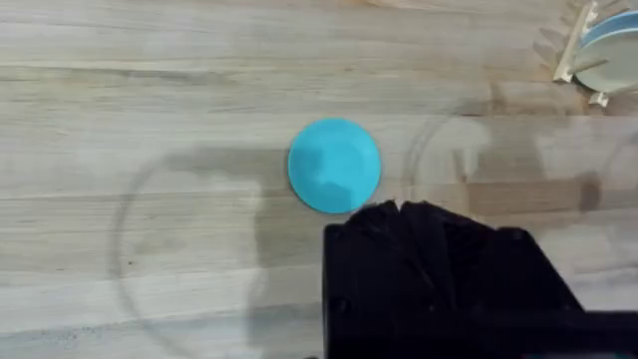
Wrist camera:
[request] the depth at the point at column 486, row 200?
[reply] 49.2 cm
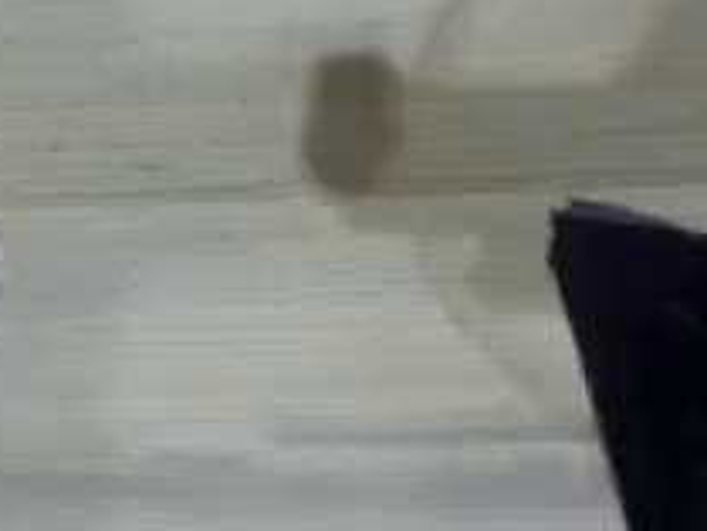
[request] the depth at the point at column 137, row 336?
[reply] 45.6 cm
